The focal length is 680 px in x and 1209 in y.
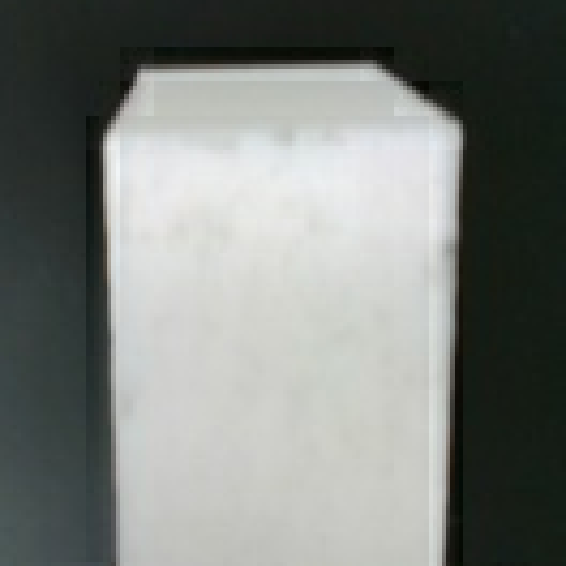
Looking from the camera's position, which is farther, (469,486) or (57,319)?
(469,486)

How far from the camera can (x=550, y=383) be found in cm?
12.7

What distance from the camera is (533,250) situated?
4.77 inches

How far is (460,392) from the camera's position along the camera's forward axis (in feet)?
0.402

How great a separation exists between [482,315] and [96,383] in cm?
6.6

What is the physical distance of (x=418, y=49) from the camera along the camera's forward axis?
110mm

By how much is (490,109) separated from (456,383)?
27 millimetres

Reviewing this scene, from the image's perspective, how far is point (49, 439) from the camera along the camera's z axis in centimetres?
10.6

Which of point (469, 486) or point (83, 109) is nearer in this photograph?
point (83, 109)

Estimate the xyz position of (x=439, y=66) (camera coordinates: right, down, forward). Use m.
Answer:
(0.025, -0.020, 0.111)

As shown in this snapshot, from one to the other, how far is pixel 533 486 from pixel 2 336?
0.312ft

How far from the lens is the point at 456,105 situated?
4.45 inches

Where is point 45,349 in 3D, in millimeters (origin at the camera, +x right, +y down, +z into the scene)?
(-37, 6, 103)

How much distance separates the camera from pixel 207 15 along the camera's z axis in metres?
0.101

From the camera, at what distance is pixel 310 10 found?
10.5 cm

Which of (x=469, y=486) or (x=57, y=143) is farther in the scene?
(x=469, y=486)

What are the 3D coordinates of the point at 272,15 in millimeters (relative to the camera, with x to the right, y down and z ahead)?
(-2, -23, 103)

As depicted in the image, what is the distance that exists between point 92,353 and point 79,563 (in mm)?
21

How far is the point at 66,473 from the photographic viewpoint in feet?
0.354
